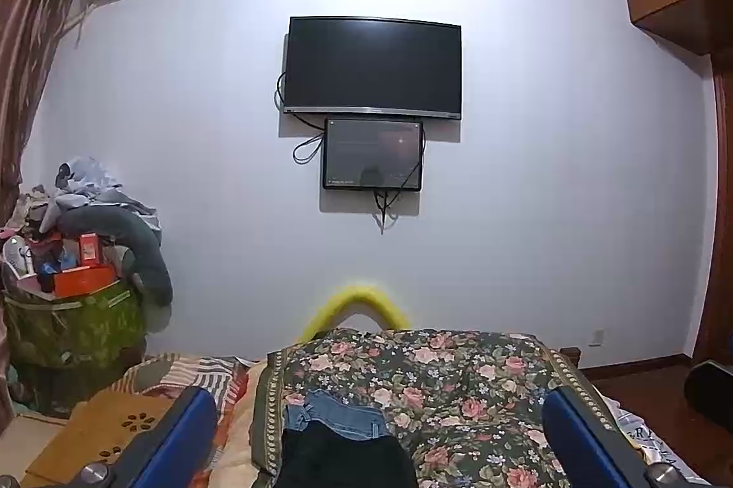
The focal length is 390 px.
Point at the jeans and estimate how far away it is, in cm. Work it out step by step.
Location: (351, 421)
Opposite edges: (286, 407), (385, 423)
Size in pixels = sqrt((385 - 286)^2 + (423 - 407)^2) = 100 px
Physical size ≈ 20.0 cm
Distance from the camera = focal length * physical size / size in pixels = 390 * 20.0 / 100 = 78.0 cm
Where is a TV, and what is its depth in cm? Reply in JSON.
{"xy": [344, 64], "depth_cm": 141.6}
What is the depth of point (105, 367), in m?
1.21
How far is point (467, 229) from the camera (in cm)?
169.0
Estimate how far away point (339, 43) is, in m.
1.39
